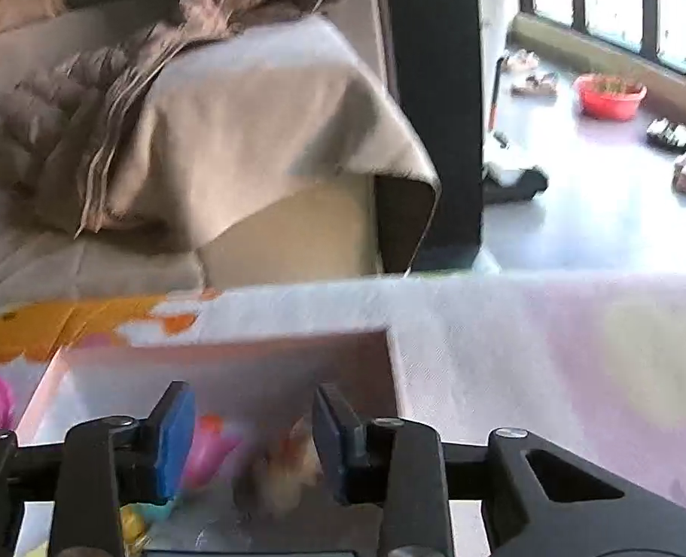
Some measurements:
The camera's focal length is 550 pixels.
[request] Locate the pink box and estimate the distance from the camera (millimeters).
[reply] x=229, y=356, 301 mm
